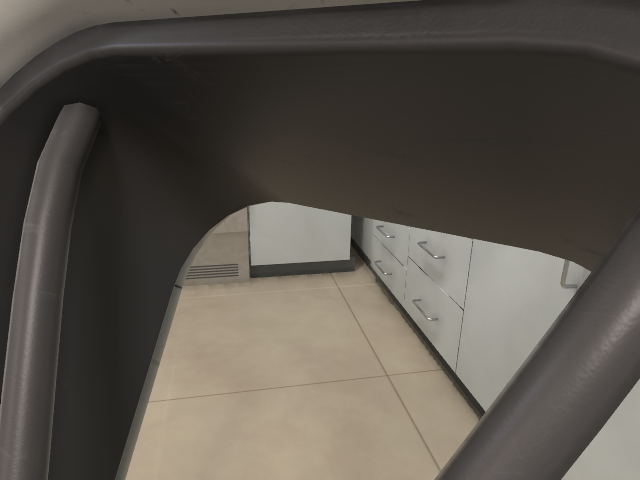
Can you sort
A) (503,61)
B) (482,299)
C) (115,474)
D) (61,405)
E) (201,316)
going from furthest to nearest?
(201,316), (482,299), (115,474), (61,405), (503,61)

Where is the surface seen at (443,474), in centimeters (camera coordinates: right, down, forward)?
(2.1, 4.0, 8.0)

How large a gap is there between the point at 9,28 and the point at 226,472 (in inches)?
55.29

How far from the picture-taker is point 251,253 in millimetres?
2512

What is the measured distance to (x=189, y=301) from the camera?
2.338 metres

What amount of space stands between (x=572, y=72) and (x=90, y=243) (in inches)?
7.55

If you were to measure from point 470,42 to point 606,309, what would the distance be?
52mm

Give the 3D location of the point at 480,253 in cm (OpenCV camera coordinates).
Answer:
(49.1, 4.1, 143.9)

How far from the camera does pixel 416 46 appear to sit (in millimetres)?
93

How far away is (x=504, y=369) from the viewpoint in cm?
134.3

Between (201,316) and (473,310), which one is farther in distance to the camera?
(201,316)

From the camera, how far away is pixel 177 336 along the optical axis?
6.649 feet

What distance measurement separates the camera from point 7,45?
158mm

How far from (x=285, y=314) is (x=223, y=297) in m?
0.368

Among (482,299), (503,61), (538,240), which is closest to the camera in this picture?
(503,61)

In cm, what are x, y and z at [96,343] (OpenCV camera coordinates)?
(-10.0, 4.6, 21.0)

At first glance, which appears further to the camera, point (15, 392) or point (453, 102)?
point (15, 392)

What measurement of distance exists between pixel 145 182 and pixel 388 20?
0.147 m

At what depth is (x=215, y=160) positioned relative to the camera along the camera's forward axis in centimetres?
20.5

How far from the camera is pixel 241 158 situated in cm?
19.5

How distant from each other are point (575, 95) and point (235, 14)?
3.27 inches

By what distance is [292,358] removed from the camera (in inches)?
74.17

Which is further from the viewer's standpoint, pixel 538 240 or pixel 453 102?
pixel 538 240
